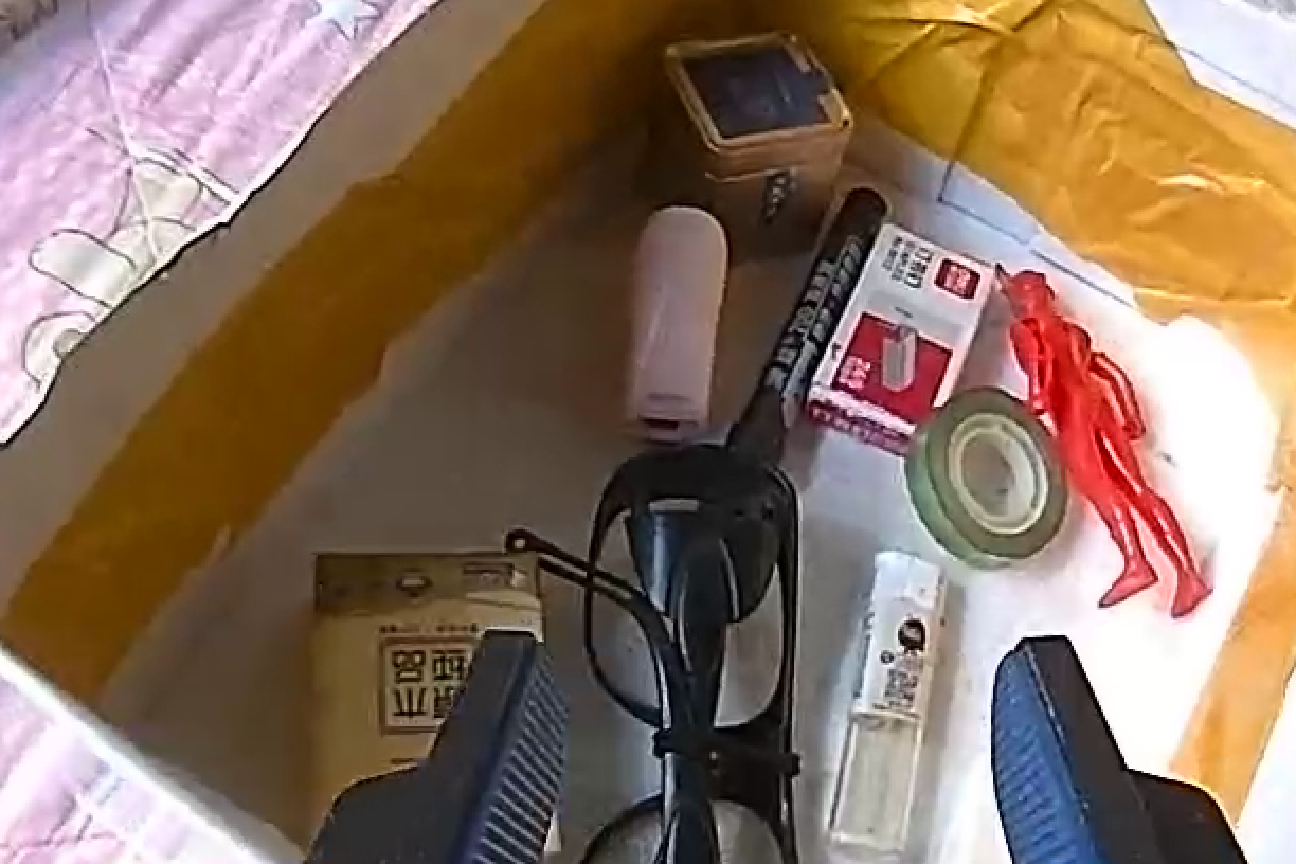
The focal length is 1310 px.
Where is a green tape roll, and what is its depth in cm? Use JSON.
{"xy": [990, 475], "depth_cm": 35.3}
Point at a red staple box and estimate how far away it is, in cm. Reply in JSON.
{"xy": [898, 354], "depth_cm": 37.0}
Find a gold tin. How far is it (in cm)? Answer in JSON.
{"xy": [750, 123], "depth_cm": 36.8}
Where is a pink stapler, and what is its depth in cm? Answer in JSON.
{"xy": [680, 314], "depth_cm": 34.5}
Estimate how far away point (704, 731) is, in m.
0.28
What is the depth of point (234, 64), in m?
0.42
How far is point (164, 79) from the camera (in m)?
0.41
